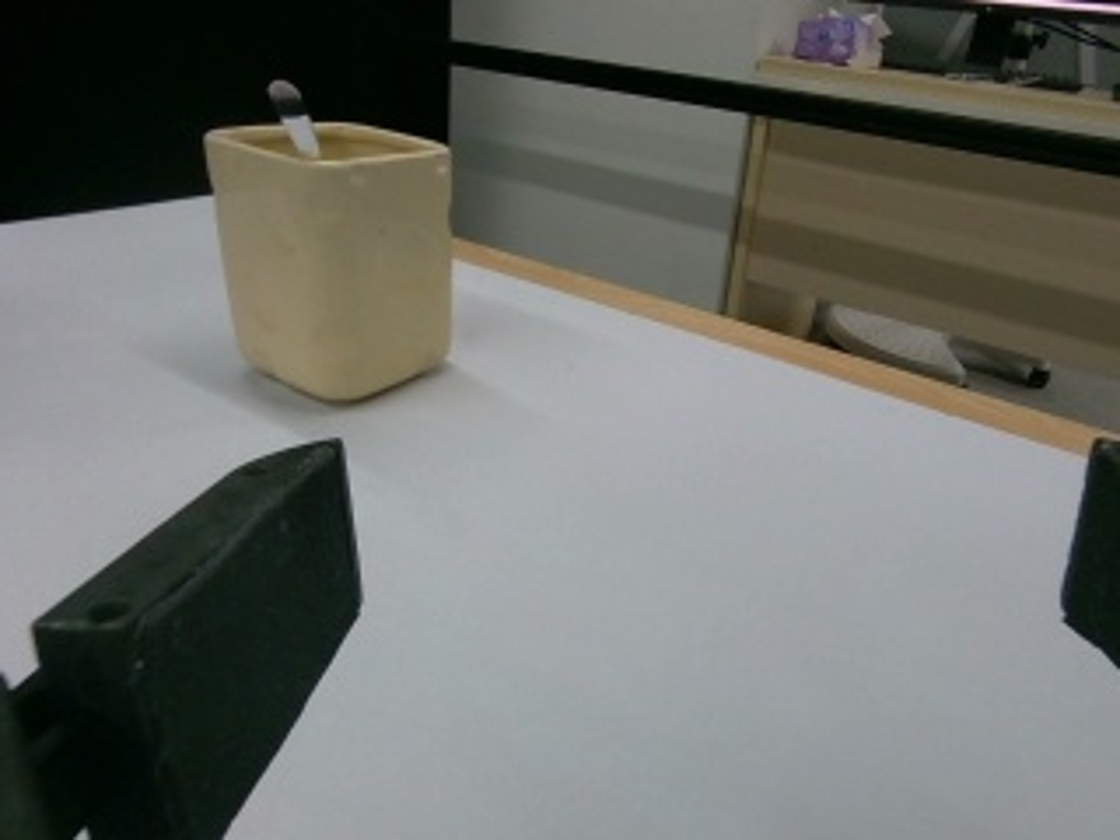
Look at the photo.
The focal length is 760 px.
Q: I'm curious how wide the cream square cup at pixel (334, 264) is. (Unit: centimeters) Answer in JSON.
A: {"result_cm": 9.5}
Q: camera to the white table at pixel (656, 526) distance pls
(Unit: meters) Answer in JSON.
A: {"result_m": 0.289}
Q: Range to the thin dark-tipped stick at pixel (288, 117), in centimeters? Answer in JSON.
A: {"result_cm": 27.6}
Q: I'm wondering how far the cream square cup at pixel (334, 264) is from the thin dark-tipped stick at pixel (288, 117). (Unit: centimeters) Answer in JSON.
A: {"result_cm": 5.7}
